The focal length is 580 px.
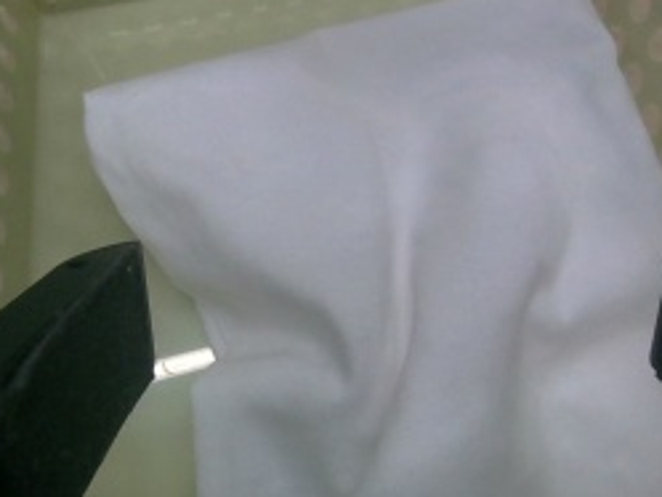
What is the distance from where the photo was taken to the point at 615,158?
0.539ft

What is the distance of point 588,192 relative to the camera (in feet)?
0.524

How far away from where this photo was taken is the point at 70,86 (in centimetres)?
20.2

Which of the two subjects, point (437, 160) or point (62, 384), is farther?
point (437, 160)

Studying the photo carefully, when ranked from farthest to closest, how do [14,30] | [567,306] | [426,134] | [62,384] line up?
[14,30], [426,134], [567,306], [62,384]

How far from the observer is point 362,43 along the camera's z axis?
0.602 ft

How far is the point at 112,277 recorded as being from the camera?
0.270 feet

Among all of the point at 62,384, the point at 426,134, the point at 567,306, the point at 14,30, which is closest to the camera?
the point at 62,384

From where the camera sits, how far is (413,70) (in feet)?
0.592

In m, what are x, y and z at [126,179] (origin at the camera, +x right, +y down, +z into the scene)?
(-0.057, -0.019, 0.162)

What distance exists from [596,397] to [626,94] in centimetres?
9.2

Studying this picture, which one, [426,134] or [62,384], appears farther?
[426,134]

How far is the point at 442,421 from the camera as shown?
0.402ft

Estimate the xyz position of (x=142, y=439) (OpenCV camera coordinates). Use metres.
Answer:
(-0.052, 0.052, 0.161)

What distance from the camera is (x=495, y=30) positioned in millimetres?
182

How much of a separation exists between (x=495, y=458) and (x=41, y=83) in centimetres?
18.9

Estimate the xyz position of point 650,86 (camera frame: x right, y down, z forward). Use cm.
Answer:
(9.5, -4.8, 16.7)

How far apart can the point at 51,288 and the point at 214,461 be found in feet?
0.248

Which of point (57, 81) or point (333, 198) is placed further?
point (57, 81)

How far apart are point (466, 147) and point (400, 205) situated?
26mm

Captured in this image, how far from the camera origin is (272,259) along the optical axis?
147mm

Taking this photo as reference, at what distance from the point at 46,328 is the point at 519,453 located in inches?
4.19

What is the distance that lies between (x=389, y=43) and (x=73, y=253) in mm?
119
